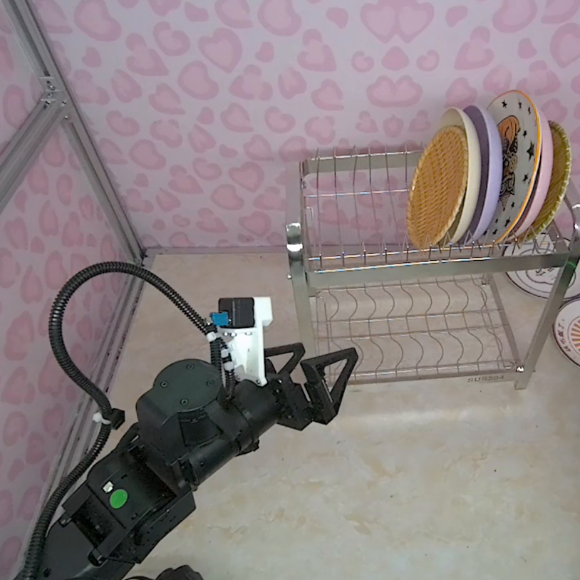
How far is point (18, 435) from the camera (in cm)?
86.8
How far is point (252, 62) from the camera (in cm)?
93.8
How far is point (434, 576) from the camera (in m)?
0.80
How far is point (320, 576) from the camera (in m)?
0.80
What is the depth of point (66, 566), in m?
0.43
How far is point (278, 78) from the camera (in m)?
0.96
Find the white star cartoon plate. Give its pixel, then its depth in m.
(516, 115), 0.742 m
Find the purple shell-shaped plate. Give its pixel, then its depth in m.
(492, 155), 0.676 m
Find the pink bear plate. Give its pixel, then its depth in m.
(545, 183), 0.680 m
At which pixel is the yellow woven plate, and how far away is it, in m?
(563, 177), 0.700 m
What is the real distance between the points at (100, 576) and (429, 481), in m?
0.57
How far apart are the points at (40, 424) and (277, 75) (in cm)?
74.2
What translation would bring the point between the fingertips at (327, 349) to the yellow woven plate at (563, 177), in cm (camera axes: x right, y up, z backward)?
30.5, 21.8, -7.2
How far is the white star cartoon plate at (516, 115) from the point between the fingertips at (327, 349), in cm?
42.1
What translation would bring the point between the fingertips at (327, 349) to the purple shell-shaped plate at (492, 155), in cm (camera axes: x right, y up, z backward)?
20.5, 24.1, -4.8
